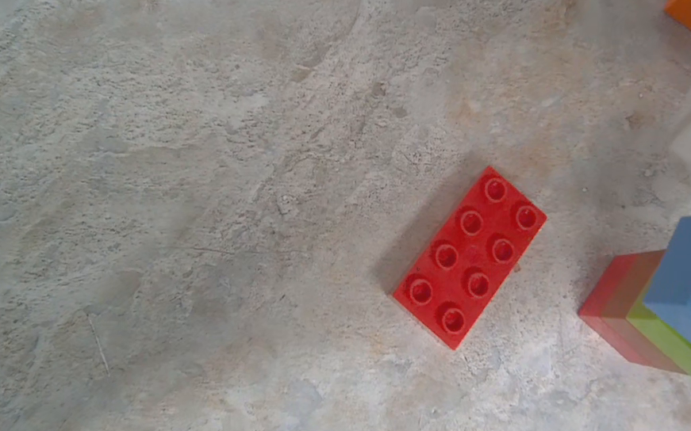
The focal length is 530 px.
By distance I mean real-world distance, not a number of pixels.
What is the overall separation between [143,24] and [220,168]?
65 mm

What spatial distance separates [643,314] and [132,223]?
0.633 ft

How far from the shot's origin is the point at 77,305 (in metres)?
0.21

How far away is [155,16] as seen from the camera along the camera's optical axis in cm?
22.7

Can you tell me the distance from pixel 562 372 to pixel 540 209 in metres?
0.07

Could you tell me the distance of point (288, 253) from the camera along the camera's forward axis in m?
0.22

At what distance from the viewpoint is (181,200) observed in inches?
8.63

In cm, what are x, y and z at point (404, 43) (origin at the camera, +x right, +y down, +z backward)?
(2.6, -7.1, -22.9)

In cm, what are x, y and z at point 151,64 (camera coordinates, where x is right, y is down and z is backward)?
(-7.8, -5.8, -22.5)

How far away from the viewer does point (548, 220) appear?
22.3 centimetres

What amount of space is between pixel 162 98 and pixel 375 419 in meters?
0.15

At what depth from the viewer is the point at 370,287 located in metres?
0.22

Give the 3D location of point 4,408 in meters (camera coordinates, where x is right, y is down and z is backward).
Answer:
(-0.122, 0.065, -0.209)

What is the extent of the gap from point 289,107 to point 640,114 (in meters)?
0.16

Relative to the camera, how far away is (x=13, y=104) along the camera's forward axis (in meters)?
0.22

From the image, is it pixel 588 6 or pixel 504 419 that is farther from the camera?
pixel 588 6

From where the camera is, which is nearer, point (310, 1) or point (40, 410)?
point (40, 410)

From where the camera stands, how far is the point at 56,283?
214 mm

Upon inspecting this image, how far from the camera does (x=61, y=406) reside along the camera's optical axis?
0.21 metres

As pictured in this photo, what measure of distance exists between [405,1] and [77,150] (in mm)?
146

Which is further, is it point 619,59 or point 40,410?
point 619,59
